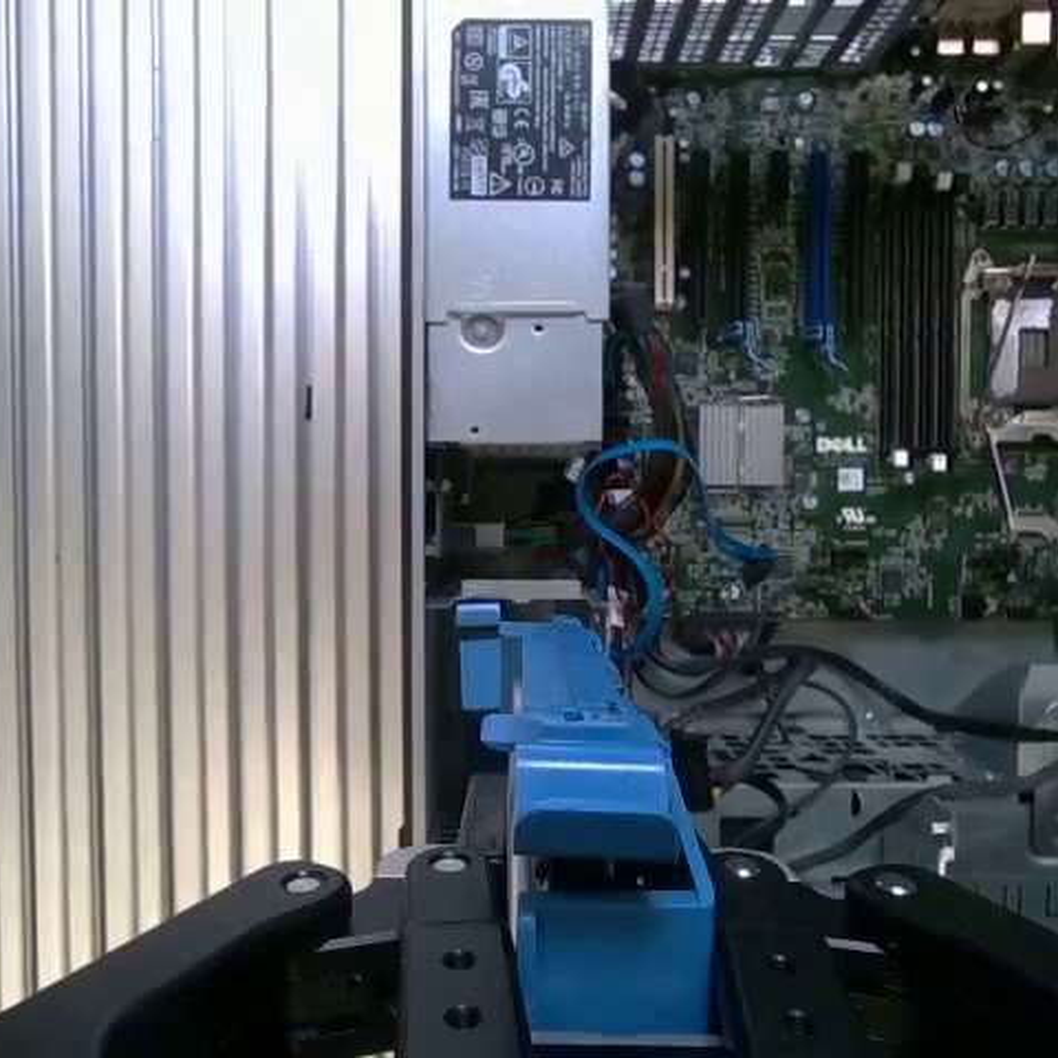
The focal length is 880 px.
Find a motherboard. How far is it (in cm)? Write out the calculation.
Position in the image: (920, 281)
Endpoints: (905, 73), (905, 616)
Span in pixels = 616 − 73 = 543 px
Physical span ≈ 28.3 cm
Depth = focal length × physical span ÷ span in pixels = 880 × 28.3 ÷ 543 = 45.9 cm
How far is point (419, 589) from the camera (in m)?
0.310
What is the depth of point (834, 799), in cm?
38.5
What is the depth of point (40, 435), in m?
0.469
